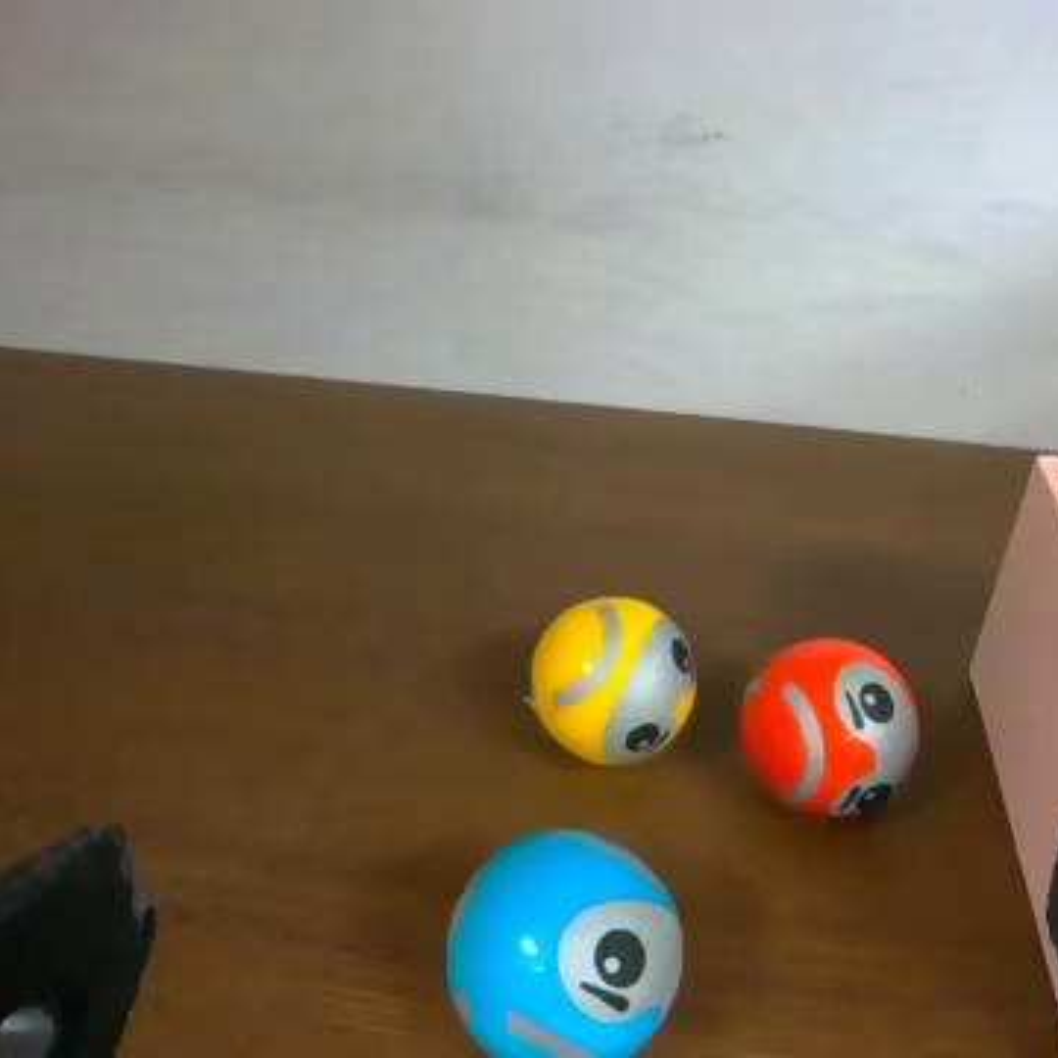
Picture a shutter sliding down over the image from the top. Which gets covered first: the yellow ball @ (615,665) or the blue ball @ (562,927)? the yellow ball
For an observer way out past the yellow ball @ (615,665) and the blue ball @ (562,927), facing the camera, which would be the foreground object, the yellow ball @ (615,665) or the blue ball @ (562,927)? the yellow ball
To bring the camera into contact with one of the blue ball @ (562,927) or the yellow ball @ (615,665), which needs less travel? the blue ball
